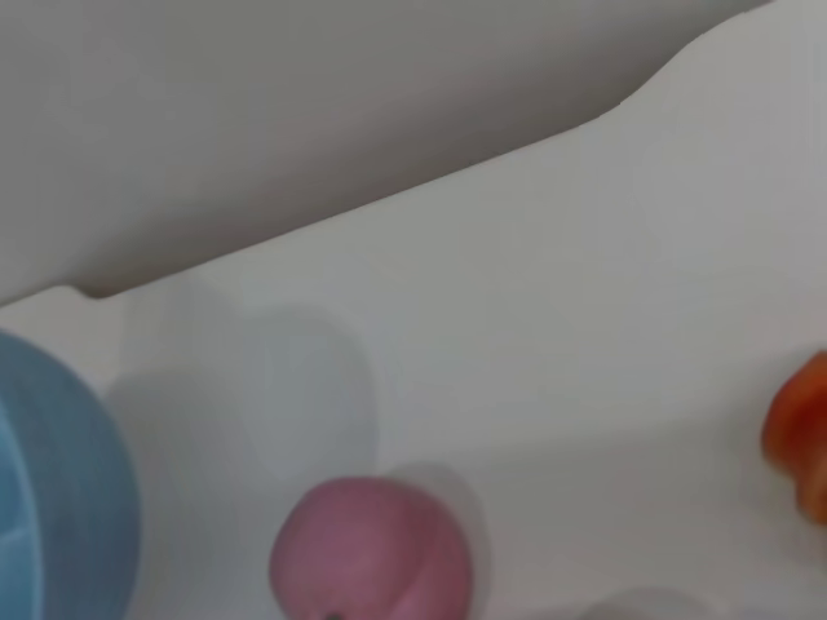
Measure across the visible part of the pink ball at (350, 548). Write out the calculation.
Actual span ≈ 6.2 cm
Edge pixels: (274, 548), (468, 548)
Span in pixels = 468 - 274 = 194 px
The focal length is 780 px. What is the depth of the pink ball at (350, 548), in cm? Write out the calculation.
Distance from the camera = focal length × actual span / span in pixels = 780 × 6.2 / 194 = 24.9 cm
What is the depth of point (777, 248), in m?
0.249
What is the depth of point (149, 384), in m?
0.399
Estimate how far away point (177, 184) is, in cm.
39.8
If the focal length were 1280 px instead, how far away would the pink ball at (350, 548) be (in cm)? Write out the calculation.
Distance from the camera = focal length × actual span / span in pixels = 1280 × 6.2 / 194 = 40.9 cm
